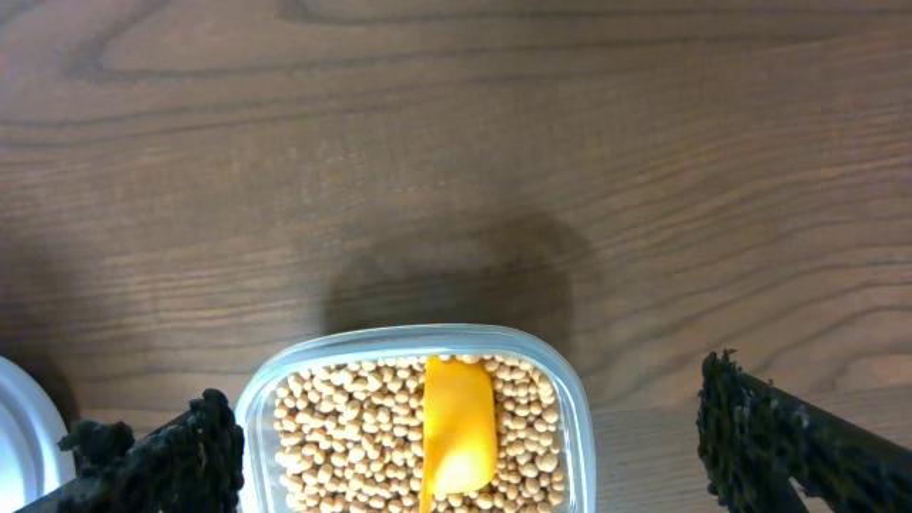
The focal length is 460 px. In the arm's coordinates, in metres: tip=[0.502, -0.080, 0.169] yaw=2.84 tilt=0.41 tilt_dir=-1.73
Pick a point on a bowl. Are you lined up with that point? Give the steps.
Bowl: at (435, 339)
Going straight down, the gripper lands at: (469, 326)
Offset right in the picture ≈ -0.015 m
Offset up in the picture ≈ -0.006 m
Picture right, in the arm's axes = (cos(yaw), sin(yaw)) = (cos(2.84), sin(2.84)) = (-0.955, 0.297)
Picture up, in the arm's axes = (-sin(yaw), cos(yaw)) = (-0.297, -0.955)
Move = offset right * picture right + offset up * picture up = -0.015 * (-0.955, 0.297) + (-0.006) * (-0.297, -0.955) = (0.016, 0.001) m
New position = tip + move = (0.502, -0.080) + (0.016, 0.001) = (0.518, -0.079) m
Length of the move = sqrt(0.016^2 + 0.001^2) = 0.016 m
Lined up (within 0.02 m)? 0.016 < 0.02, so yes
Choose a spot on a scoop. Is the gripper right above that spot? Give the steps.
Scoop: at (460, 429)
Going straight down, the gripper lands at: (469, 326)
Offset right in the picture ≈ -0.003 m
Offset up in the picture ≈ -0.046 m
Picture right, in the arm's axes = (cos(yaw), sin(yaw)) = (cos(2.84), sin(2.84)) = (-0.955, 0.297)
Picture up, in the arm's axes = (-sin(yaw), cos(yaw)) = (-0.297, -0.955)
Move = offset right * picture right + offset up * picture up = -0.003 * (-0.955, 0.297) + (-0.046) * (-0.297, -0.955) = (0.017, 0.043) m
New position = tip + move = (0.502, -0.080) + (0.017, 0.043) = (0.519, -0.037) m
Length of the move = sqrt(0.017^2 + 0.043^2) = 0.046 m
Lined up (within 0.02 m)? 0.046 >= 0.02, so no
